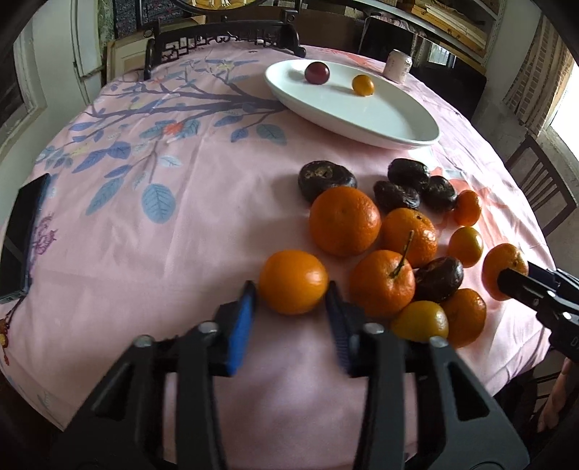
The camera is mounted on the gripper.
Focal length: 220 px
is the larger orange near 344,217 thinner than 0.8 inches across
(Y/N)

N

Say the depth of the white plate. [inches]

Its depth is about 10.7 inches.

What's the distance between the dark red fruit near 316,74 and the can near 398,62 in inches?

12.6 inches or so.

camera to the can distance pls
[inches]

Roughly 15.5 inches.

